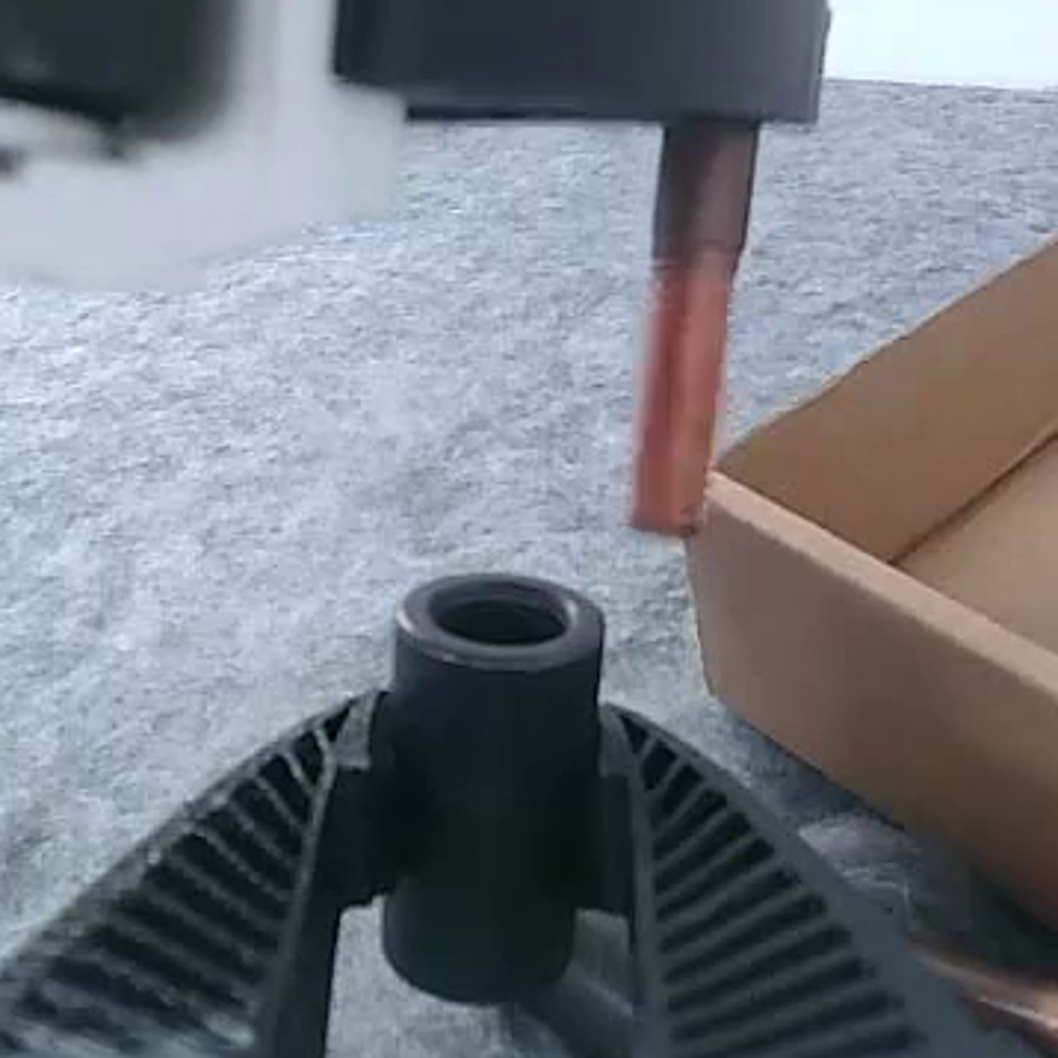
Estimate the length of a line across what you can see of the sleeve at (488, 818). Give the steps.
Actual span ≈ 3.8 cm
Opposite edges: (484, 1003), (494, 575)
Span in the image = √((494 − 484)² + (1003 − 575)²) = 428 px
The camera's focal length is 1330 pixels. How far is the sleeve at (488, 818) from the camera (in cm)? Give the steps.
Distance from the camera = focal length × actual span ÷ span in the image = 1330 × 3.8 ÷ 428 = 11.8 cm
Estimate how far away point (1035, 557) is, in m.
0.216
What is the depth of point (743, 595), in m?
0.177
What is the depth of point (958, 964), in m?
0.146
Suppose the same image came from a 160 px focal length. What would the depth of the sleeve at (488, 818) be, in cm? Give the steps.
Distance from the camera = focal length × actual span ÷ span in the image = 160 × 3.8 ÷ 428 = 1.4 cm
